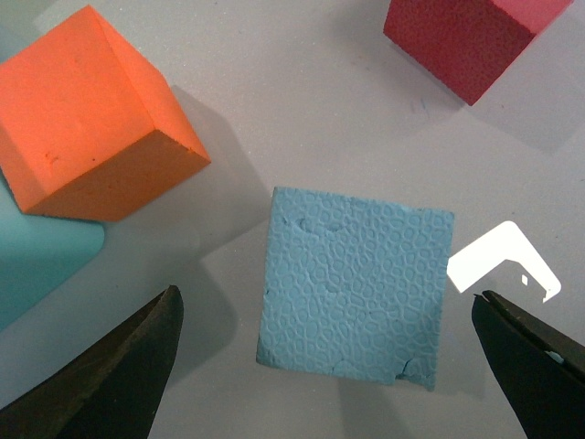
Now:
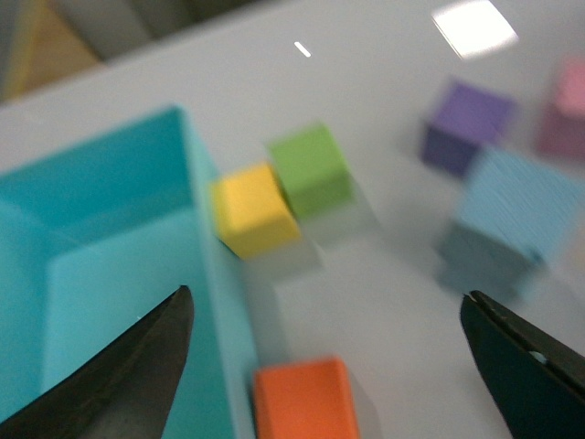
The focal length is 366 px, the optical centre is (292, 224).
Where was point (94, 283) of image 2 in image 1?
out of view
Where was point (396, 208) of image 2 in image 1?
out of view
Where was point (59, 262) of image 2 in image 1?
out of view
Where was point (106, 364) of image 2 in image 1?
on the gripper
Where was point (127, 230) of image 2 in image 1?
out of view
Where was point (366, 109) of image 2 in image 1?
out of view
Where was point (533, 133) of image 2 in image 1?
out of view
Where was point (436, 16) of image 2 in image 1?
out of view
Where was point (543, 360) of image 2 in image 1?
on the gripper
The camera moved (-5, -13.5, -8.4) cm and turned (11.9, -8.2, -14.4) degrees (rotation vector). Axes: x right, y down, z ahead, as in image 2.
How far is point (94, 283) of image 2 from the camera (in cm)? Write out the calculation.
In image 1: out of view, so can't triangulate
Estimated depth ≈ 36.8 cm
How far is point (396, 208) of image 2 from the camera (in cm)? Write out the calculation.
In image 1: out of view, so can't triangulate
Estimated depth ≈ 33.2 cm
